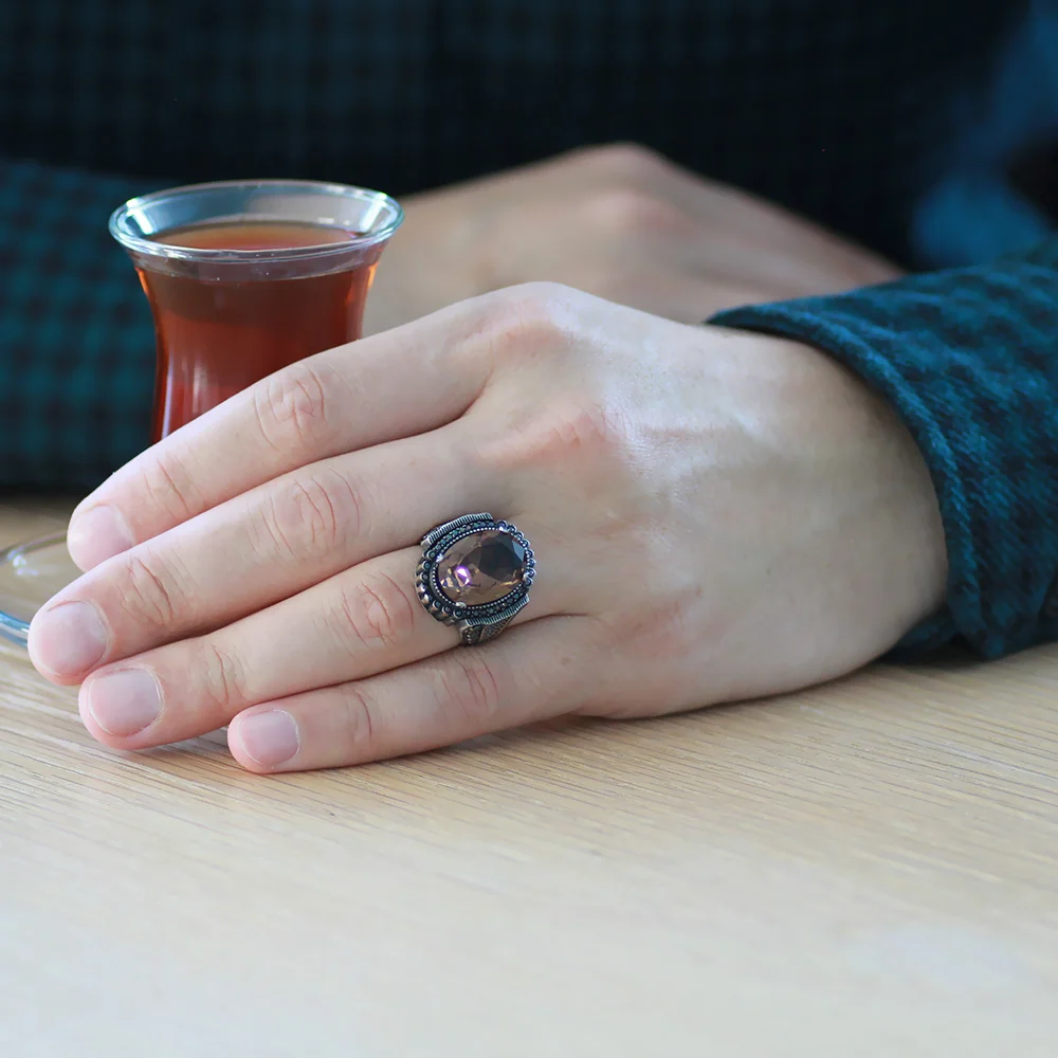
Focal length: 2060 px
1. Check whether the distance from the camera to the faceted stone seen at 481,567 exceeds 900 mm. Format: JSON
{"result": false}
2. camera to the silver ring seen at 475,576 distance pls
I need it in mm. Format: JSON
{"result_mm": 387}
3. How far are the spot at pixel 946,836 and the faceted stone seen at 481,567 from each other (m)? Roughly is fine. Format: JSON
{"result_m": 0.10}
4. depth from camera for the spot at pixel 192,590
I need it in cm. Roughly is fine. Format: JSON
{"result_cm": 39}
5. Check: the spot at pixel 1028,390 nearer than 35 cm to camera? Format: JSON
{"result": false}
